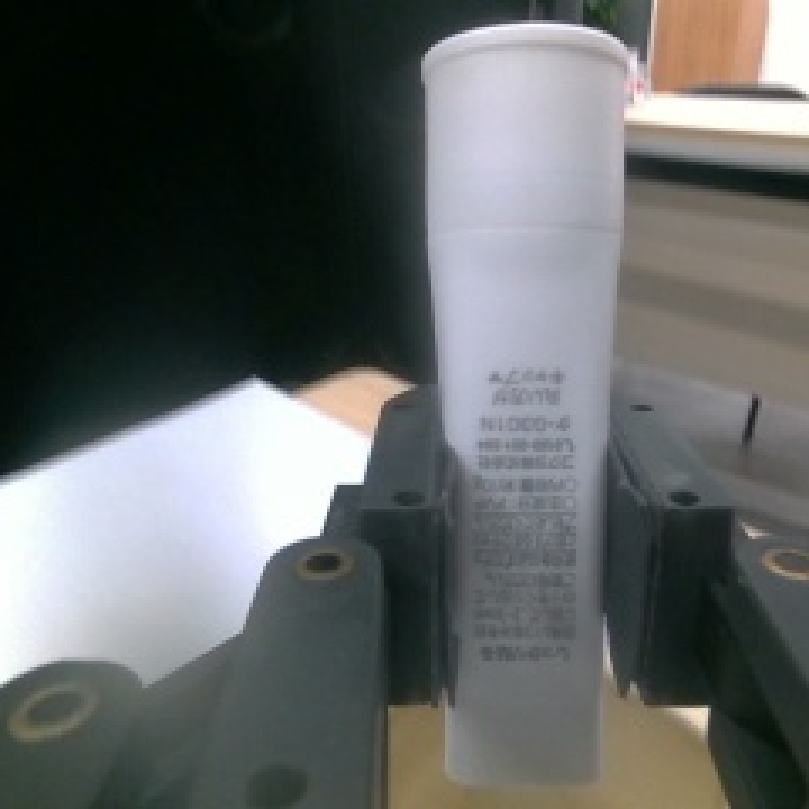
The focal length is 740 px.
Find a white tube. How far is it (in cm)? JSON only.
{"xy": [520, 79], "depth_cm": 8.0}
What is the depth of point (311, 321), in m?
0.766
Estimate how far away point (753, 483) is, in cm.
157.7
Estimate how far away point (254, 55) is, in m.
0.635
